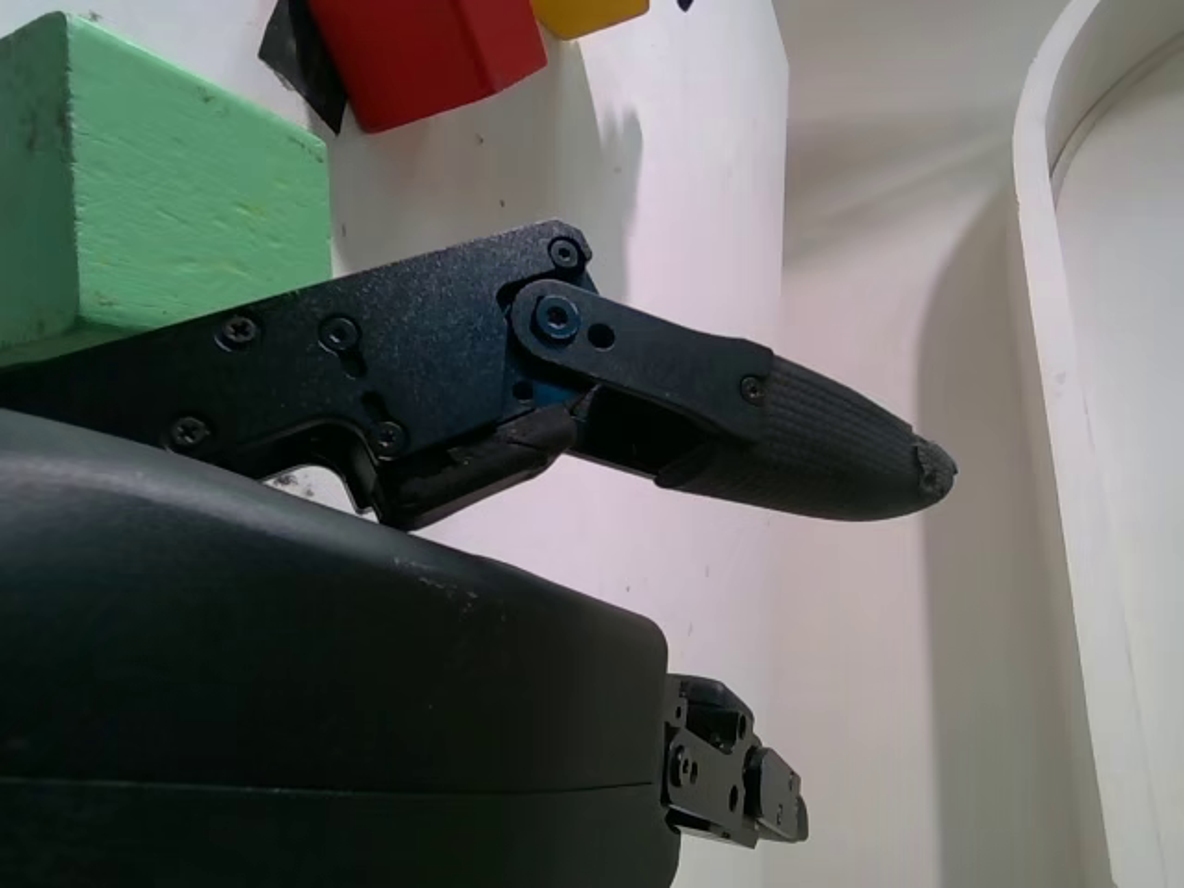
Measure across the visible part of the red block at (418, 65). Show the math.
Actual size ≈ 6.2 cm
Endpoints: (337, 65), (544, 65)
Size in the image = 544 − 337 = 207 px
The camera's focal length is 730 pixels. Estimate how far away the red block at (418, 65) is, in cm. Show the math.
Distance from the camera = focal length × actual size / size in the image = 730 × 6.2 / 207 = 21.9 cm
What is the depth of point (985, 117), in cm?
82.5
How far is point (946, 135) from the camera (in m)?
0.83
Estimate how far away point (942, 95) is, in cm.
85.5
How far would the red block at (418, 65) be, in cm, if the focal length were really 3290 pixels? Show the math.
Distance from the camera = focal length × actual size / size in the image = 3290 × 6.2 / 207 = 98.5 cm
